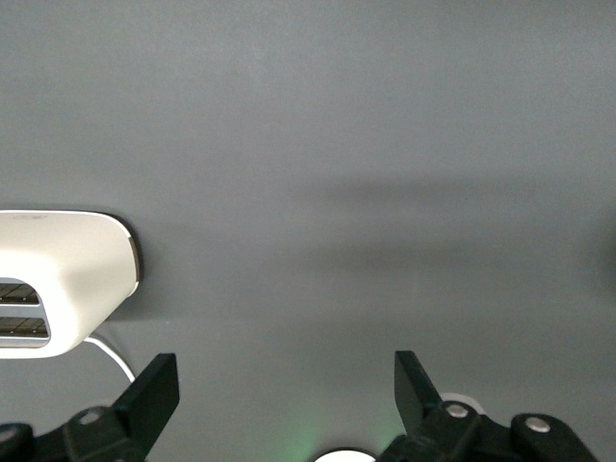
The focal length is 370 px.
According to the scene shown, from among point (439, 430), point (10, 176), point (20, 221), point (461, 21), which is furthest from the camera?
point (10, 176)

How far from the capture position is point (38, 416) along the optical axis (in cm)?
66.2

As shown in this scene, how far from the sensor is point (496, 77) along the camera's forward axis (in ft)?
1.472

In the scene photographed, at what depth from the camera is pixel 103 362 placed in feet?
2.021

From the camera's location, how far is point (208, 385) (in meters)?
0.626

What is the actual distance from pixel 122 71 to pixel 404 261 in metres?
0.446

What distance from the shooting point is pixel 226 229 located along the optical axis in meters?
0.527

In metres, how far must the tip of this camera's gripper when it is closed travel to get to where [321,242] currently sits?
0.371

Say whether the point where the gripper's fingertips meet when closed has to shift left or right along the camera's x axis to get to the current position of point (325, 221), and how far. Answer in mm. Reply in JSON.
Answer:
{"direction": "right", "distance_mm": 31}

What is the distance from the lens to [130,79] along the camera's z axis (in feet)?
1.512

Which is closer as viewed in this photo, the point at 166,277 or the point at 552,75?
the point at 552,75

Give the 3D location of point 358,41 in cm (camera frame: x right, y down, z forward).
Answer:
(5.6, -22.9, 44.0)

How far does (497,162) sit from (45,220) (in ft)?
1.931

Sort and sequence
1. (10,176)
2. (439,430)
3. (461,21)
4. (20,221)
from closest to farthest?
(439,430) < (461,21) < (20,221) < (10,176)

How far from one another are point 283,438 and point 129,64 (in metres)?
0.634

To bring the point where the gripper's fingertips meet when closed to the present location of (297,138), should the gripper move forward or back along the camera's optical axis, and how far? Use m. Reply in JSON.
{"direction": "forward", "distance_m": 0.317}

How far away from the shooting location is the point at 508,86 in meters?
0.452

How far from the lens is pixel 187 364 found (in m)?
0.611

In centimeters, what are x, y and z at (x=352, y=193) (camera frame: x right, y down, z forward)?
(5.6, -5.6, 50.5)

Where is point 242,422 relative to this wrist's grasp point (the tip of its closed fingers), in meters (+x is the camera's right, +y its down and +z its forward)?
(-0.111, 0.267, 0.488)

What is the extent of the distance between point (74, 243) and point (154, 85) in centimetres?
21.4

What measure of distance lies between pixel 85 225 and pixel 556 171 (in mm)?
616

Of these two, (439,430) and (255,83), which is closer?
(439,430)

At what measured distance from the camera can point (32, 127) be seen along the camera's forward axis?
484mm

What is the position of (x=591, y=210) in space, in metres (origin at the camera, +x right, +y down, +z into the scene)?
(0.382, -0.034, 0.503)

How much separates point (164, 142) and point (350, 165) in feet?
0.809

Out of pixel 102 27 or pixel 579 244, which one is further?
pixel 579 244
